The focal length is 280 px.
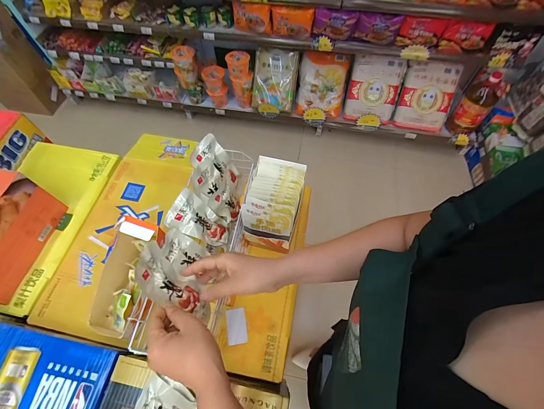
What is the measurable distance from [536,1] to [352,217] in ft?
4.979

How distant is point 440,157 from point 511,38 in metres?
0.699

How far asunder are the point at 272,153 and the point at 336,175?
0.511m

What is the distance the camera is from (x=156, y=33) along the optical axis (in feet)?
5.084

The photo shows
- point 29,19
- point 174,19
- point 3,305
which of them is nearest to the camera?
point 3,305

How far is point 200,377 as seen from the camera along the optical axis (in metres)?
0.308

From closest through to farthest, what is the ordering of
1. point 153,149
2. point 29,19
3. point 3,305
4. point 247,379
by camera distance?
point 247,379
point 3,305
point 153,149
point 29,19

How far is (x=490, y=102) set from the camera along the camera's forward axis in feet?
5.088

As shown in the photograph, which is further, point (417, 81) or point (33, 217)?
point (417, 81)

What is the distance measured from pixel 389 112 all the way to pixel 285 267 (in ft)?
5.390

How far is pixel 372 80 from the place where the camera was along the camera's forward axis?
66.49 inches

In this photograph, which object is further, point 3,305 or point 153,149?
point 153,149

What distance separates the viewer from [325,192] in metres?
2.172

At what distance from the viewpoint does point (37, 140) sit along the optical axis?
0.748m

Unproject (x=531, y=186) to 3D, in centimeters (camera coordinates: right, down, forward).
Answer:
(20.4, -1.4, 22.1)

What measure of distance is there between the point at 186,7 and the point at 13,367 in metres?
1.609

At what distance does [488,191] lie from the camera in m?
0.248

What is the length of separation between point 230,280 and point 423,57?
1687mm

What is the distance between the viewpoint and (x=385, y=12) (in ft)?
4.524

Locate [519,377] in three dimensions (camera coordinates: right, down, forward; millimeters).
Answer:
(143, 100, 162)

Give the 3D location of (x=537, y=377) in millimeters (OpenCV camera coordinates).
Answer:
(148, 96, 156)

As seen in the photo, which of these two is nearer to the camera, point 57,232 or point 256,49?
point 57,232

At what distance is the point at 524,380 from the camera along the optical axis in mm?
160
